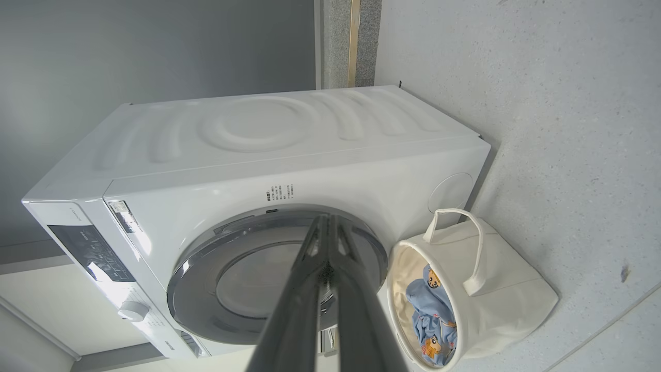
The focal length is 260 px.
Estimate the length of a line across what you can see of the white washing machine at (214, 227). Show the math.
True span ≈ 89.8 cm
Edges: (118, 313), (372, 87)
Span in pixels = √((372 - 118)² + (313 - 87)²) = 340 px
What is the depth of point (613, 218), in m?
0.365
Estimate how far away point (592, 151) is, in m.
0.383
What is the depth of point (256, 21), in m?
1.017
